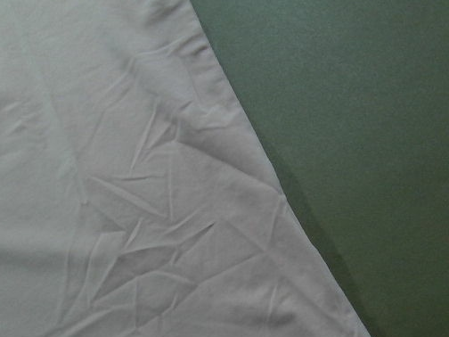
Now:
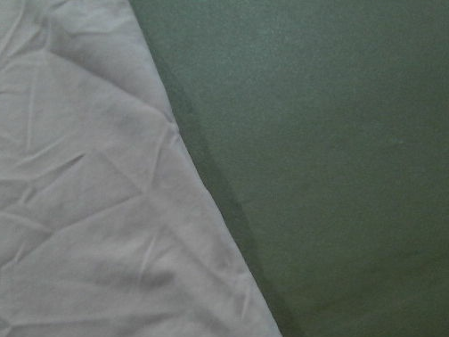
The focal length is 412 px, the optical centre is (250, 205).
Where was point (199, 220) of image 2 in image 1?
[310, 271]
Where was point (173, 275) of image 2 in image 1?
[294, 315]
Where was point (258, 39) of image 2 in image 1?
[344, 117]
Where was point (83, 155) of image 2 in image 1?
[214, 223]
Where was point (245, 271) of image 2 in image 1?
[351, 311]
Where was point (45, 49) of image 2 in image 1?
[176, 140]
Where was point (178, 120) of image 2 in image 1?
[285, 191]
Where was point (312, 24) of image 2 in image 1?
[388, 100]
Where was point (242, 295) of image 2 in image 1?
[352, 331]
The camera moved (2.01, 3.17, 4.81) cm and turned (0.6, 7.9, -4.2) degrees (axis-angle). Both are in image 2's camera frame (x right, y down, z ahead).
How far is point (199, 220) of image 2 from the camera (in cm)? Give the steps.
Same point in image 1: (310, 271)
Lens distortion: small
With the camera's turn undone = (310, 271) rotated by (-0.6, -7.9, 4.2) degrees = (248, 277)
Disparity in y = 277 - 220 = 57 px
Pixels from centre = 277 - 205 = 72 px
Depth = (focal length * move down - pixels from centre * move ahead) / disparity = (412 * 3.17 - 72 * 4.81) / 57 = (1306.04 - 346.32) / 57 = 959.72 / 57 = 16.8 cm
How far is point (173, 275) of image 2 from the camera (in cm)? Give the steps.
Same point in image 1: (294, 315)
Lens distortion: small
With the camera's turn undone = (294, 315) rotated by (-0.6, -7.9, 4.2) degrees = (229, 320)
Disparity in x = 229 - 173 = 56 px
Pixels from centre = 229 - 250 = -21 px
Depth = (focal length * move right - pixels from centre * move ahead) / disparity = (412 * 2.01 - (-21) * 4.81) / 56 = (828.12 - (-101.01)) / 56 = 929.13 / 56 = 16.6 cm
